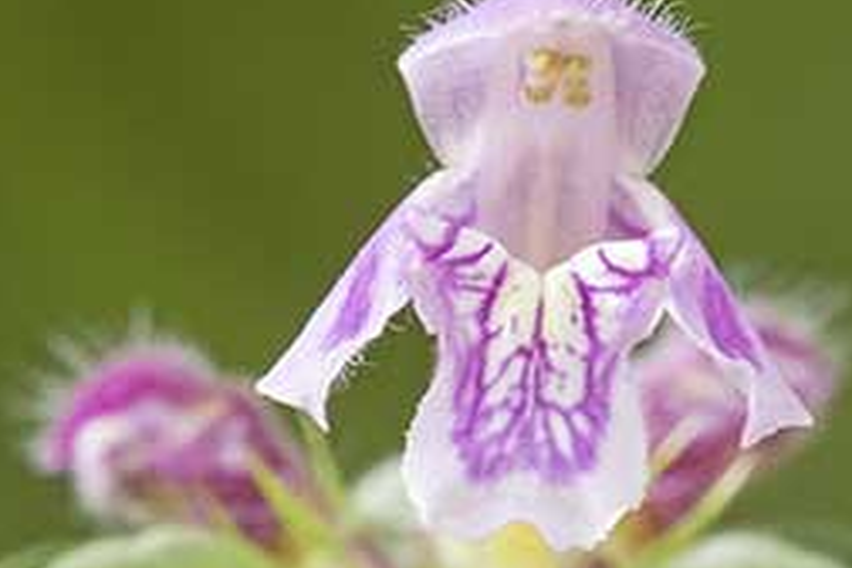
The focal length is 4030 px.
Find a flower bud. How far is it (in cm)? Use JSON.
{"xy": [167, 441], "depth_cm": 15.1}
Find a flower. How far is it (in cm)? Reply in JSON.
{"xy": [539, 251], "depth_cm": 13.4}
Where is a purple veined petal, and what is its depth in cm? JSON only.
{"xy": [532, 390], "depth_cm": 12.5}
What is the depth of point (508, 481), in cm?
12.3
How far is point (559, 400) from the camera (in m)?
0.125
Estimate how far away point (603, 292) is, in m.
0.126
